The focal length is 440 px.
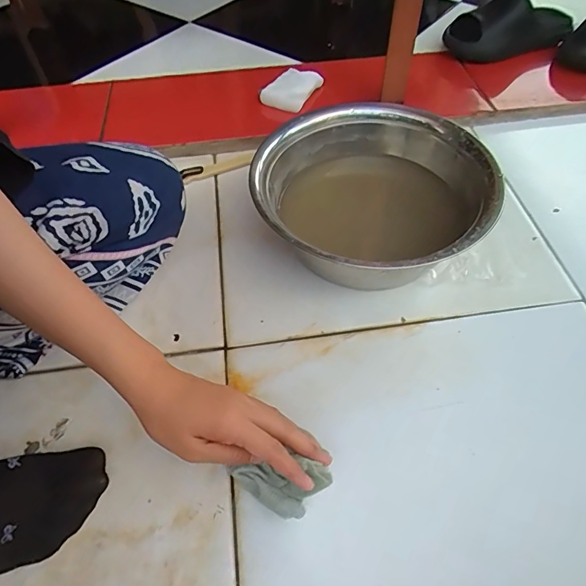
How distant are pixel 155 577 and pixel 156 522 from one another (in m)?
0.04

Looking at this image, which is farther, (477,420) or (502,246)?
(502,246)

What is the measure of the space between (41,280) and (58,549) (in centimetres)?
21.9

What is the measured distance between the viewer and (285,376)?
1.477ft

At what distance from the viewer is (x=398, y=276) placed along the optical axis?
46.6 centimetres

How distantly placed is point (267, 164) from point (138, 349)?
26.9cm

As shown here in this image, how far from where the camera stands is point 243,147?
0.65 metres

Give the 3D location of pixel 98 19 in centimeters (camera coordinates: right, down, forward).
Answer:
(-68.5, -96.4, 156.5)

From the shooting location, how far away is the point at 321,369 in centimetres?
45.4

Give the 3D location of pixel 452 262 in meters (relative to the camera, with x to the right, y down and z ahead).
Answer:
(0.188, -0.036, 0.522)

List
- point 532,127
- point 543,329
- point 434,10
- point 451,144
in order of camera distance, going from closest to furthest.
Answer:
point 543,329, point 451,144, point 532,127, point 434,10

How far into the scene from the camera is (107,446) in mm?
408

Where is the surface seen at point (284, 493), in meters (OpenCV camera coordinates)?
(-0.007, 0.163, 0.362)

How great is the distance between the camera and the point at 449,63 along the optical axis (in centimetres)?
79.6

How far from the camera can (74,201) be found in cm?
39.4

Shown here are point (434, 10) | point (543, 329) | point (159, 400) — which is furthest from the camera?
point (434, 10)

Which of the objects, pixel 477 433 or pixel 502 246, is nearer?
pixel 477 433

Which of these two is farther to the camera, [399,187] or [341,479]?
[399,187]

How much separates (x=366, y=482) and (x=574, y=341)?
27.0 cm

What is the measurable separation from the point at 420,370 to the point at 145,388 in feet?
0.86

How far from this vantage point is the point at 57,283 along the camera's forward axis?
327mm

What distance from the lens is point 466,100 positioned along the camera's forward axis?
2.808 ft

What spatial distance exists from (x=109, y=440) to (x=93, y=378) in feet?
0.23
